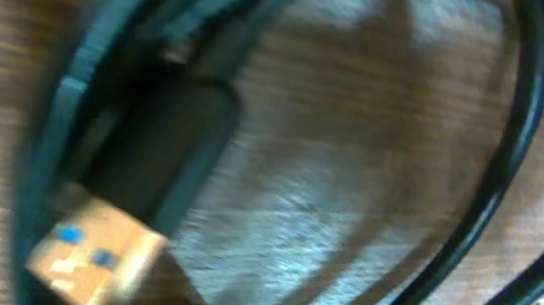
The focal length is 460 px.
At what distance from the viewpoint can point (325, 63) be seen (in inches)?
3.22

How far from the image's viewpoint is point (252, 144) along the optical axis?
81 mm

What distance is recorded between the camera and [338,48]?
82 mm

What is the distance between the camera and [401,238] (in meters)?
0.12

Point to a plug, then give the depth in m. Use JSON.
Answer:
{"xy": [96, 260], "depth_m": 0.060}

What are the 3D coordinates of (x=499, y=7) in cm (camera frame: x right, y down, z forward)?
(4.5, -2.8, 10.0)

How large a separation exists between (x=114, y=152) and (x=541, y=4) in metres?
0.09

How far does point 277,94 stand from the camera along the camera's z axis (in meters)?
0.08

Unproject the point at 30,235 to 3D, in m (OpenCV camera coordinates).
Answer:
(-0.036, 0.012, 0.063)

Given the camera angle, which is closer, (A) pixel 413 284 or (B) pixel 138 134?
(B) pixel 138 134

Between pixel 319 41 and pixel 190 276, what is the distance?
49 millimetres

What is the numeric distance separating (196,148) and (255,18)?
0.02 meters

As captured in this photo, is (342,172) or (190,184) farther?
(342,172)

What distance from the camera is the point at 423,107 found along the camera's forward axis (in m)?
0.10

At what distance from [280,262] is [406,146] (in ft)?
0.12

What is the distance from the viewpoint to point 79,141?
6.3 cm

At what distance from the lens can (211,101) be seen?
66mm
